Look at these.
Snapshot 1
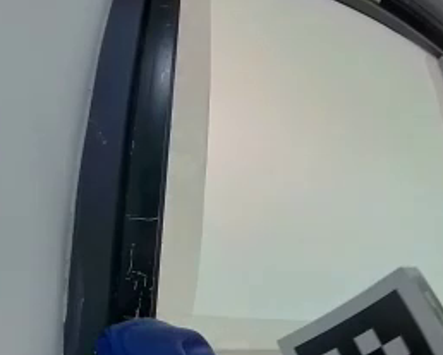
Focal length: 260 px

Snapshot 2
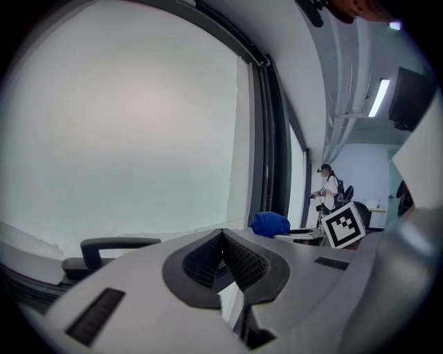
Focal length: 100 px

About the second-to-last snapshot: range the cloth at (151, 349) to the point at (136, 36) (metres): 0.31
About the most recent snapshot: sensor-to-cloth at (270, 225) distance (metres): 0.23
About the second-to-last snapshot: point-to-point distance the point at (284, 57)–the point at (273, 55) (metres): 0.02
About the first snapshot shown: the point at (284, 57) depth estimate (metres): 0.49
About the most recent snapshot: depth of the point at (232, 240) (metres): 0.08
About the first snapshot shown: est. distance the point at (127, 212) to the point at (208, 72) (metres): 0.28
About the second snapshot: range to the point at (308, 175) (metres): 1.66
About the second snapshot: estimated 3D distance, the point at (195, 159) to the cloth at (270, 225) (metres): 0.23
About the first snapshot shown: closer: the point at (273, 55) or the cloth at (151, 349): cloth at (151, 349)
